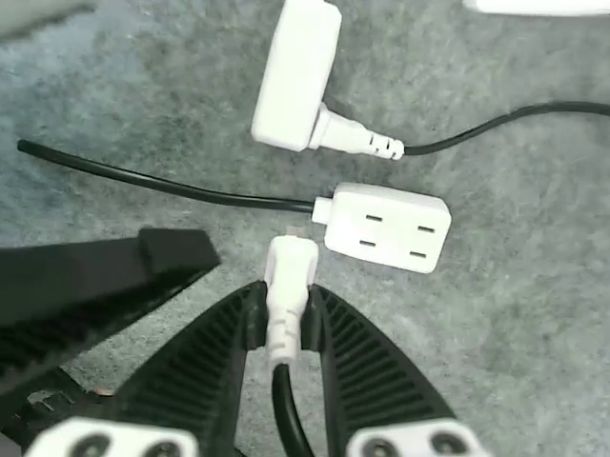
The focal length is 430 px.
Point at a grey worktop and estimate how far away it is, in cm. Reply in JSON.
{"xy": [534, 314], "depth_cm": 22.0}
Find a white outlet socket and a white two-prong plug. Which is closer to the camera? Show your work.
White outlet socket: at (386, 227), depth ≈ 18.0 cm
White two-prong plug: at (290, 267), depth ≈ 12.1 cm
Compare the depths: 12.1 < 18.0
Closer: white two-prong plug
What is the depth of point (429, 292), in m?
0.216
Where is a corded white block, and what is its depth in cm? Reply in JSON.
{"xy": [297, 74], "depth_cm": 14.5}
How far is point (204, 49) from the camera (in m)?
0.167
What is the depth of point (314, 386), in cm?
25.0
